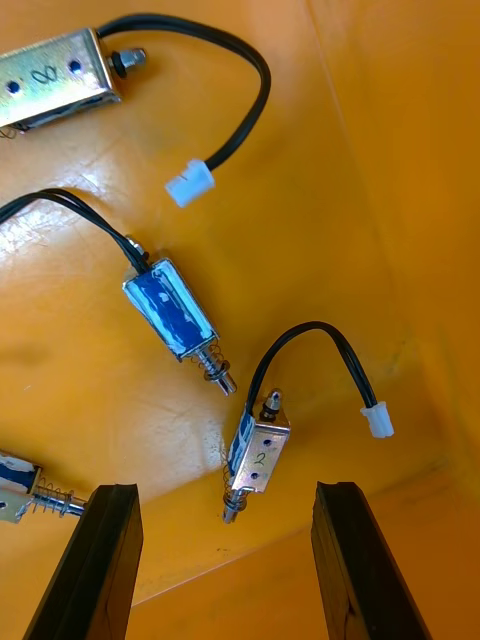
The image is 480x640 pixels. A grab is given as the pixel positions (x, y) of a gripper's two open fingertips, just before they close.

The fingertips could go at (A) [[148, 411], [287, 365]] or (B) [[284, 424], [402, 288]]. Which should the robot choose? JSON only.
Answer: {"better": "B", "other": "misses"}

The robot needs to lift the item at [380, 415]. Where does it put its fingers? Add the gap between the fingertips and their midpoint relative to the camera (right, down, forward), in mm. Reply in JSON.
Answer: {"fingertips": [[207, 403], [305, 435]], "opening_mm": 42, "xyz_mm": [10, 41, 146]}

